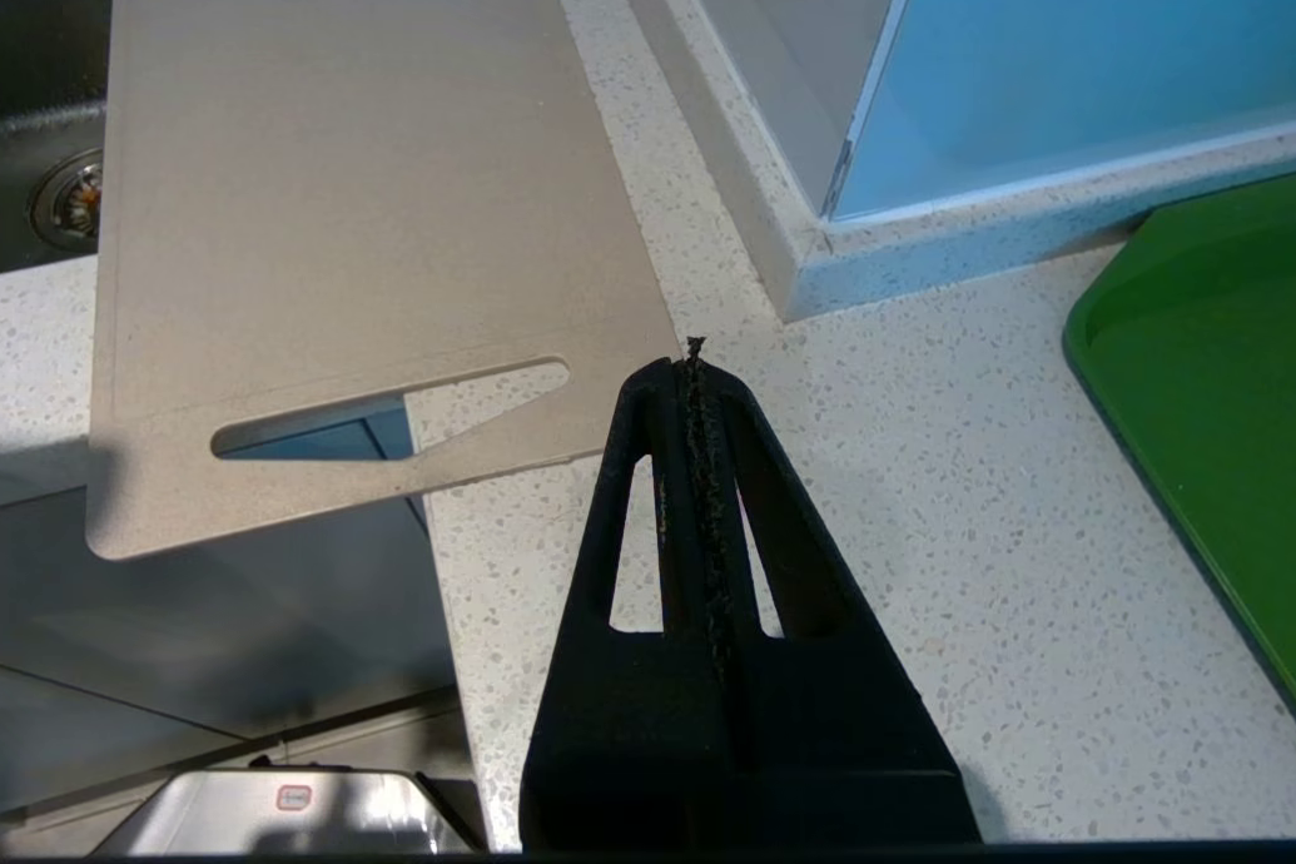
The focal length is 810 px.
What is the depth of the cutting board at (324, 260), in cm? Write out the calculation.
True size ≈ 26.3 cm
Edges: (99, 260), (648, 260)
Size in the image = 648 - 99 = 549 px
Distance from the camera = focal length * true size / size in the image = 810 * 26.3 / 549 = 38.8 cm
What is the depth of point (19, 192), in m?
0.69
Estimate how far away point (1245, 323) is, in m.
0.37
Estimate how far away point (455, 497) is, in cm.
33.0
